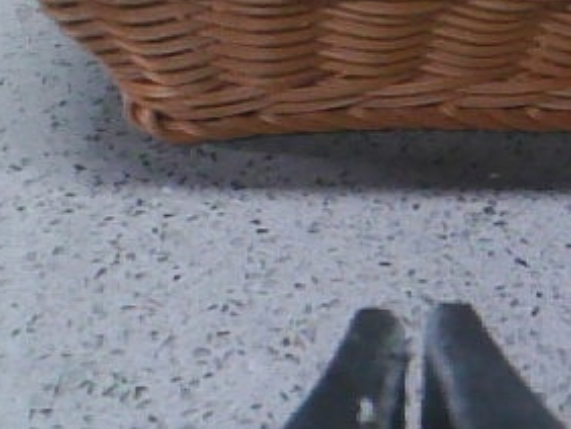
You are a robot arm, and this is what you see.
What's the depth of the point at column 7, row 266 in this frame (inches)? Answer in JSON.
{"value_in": 8.0}
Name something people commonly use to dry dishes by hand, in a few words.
A tea towel
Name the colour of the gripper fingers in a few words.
Dark grey or black
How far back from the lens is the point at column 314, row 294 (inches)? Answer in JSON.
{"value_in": 7.6}
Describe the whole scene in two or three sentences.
A brown wicker basket sits on a pale, speckled surface, with only its lower part in view. Two dark gripper fingers reach in from the bottom edge of the photo. The basket casts a soft shadow on the surface.
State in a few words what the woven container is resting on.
A speckled surface
